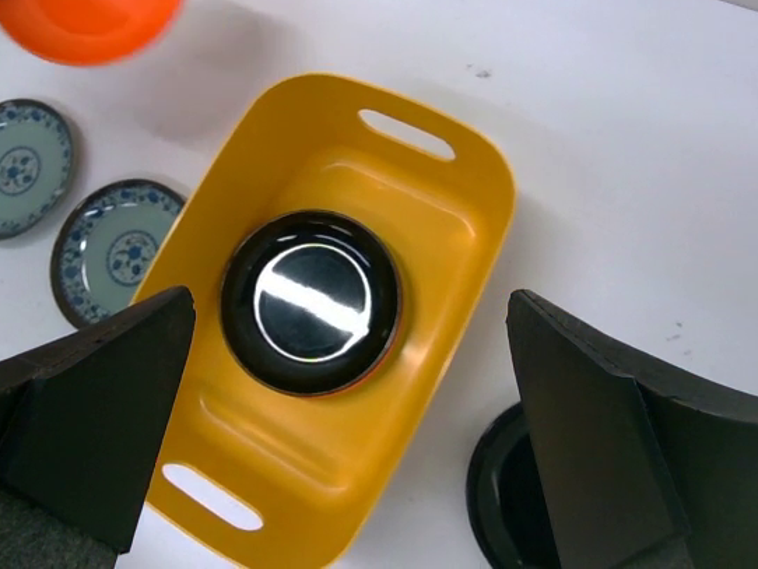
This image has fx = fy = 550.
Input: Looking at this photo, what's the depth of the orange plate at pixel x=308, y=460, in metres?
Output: about 0.443 m
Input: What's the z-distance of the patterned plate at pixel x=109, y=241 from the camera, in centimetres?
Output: about 51.8 cm
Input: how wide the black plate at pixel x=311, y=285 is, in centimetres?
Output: about 14.3 cm
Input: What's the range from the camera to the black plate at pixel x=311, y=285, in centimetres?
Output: about 44.0 cm
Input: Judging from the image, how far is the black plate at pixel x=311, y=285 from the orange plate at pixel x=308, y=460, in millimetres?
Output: about 142 mm
